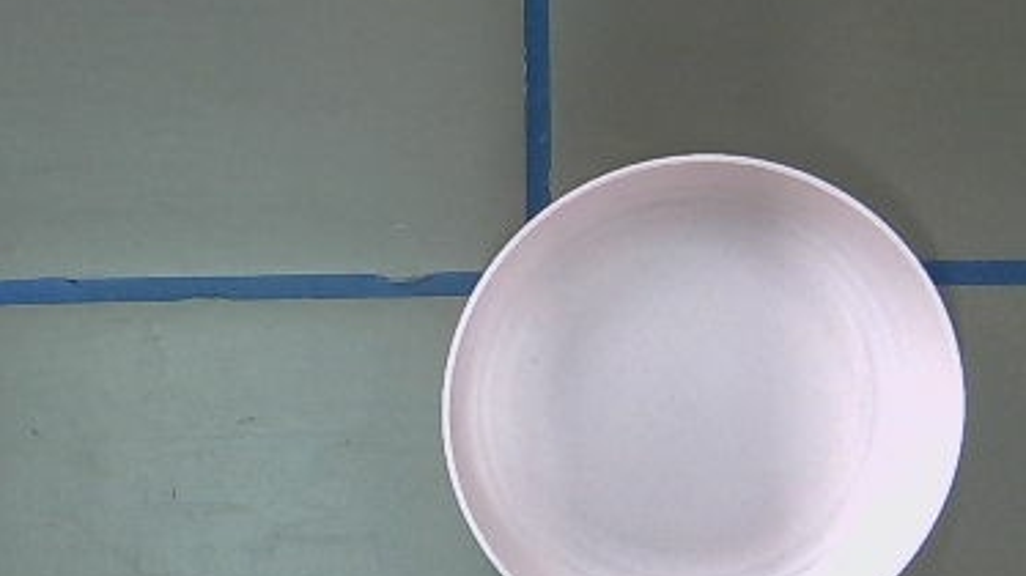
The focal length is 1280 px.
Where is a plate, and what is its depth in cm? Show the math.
Pixel: (703, 371)
Endpoints: (443, 410), (964, 410)
Apparent size = 964 - 443 = 521 px
True size ~ 19.8 cm
Depth = focal length * true size / apparent size = 1280 * 19.8 / 521 = 48.6 cm
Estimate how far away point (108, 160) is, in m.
0.518
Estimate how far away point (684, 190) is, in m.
0.491
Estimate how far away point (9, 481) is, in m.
0.535
